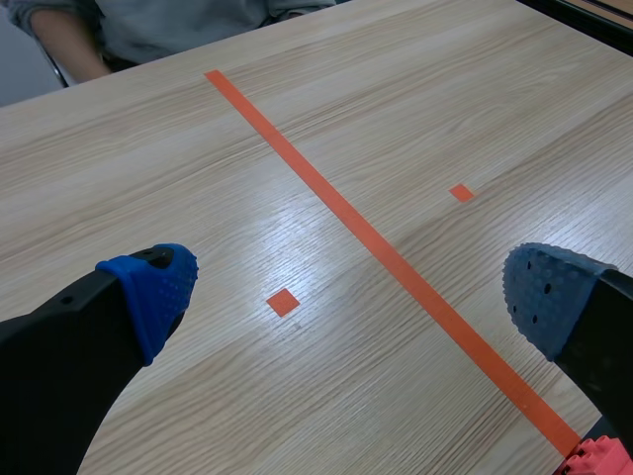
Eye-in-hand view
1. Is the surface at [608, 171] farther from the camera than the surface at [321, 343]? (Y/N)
Y
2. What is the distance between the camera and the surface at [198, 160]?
41 cm
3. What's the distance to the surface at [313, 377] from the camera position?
29 cm
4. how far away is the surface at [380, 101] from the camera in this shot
47 cm
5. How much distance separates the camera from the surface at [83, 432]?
7 cm
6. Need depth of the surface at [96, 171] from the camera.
40 cm
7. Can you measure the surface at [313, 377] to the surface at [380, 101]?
34 cm
